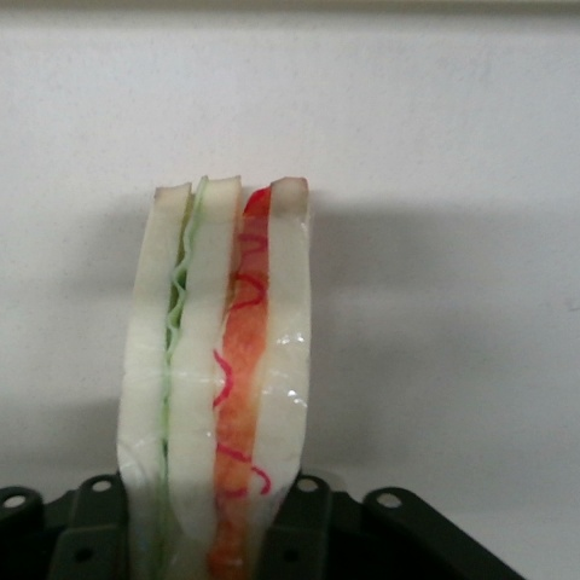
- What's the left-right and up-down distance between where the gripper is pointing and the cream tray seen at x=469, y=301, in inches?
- 3.8 in right and 1.8 in up should do it.
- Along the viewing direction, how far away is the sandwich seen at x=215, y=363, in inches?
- Close to 4.4 in.
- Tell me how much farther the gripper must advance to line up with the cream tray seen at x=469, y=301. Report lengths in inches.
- It's 1.0 in.
